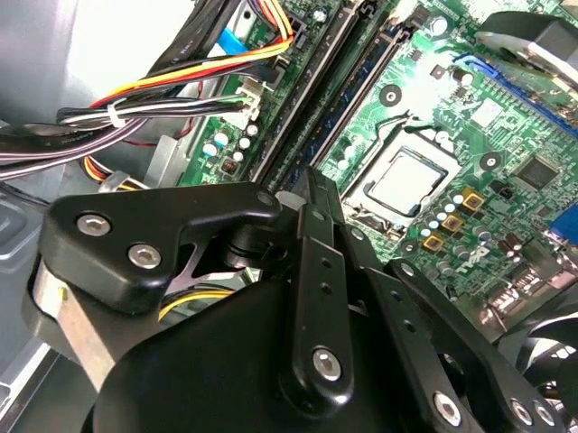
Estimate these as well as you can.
Depth estimate for point (284, 220), please. [m] Return JSON. Answer: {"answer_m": 0.122}
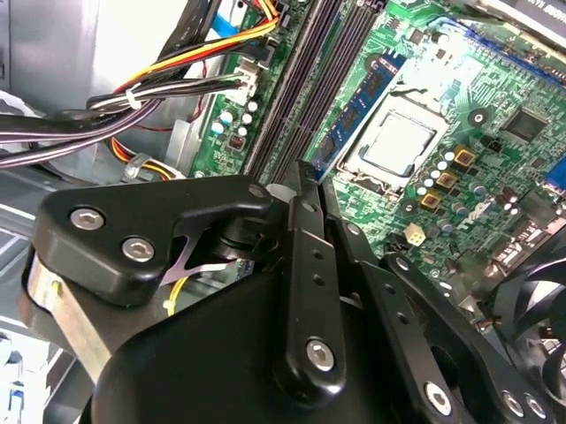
Depth estimate for point (350, 66), please. [m] Return JSON. Answer: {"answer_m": 0.207}
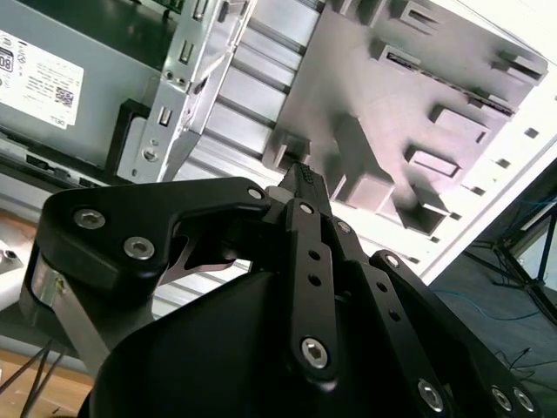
Depth estimate for point (133, 338), please. [m] Return JSON. Answer: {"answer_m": 0.061}
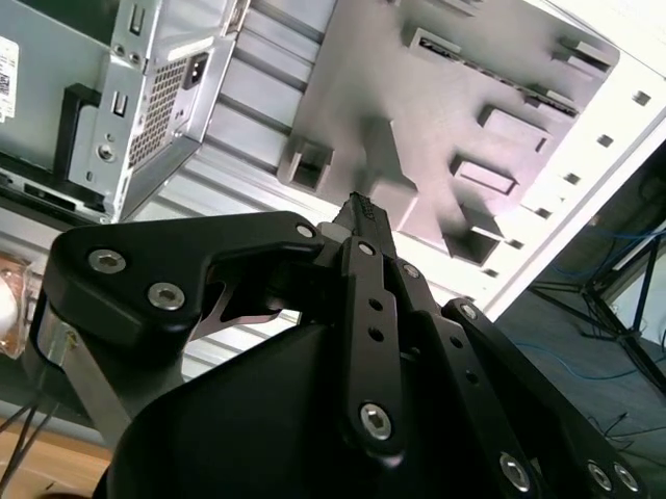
Depth estimate for point (564, 359), please. [m] Return JSON. Answer: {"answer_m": 1.621}
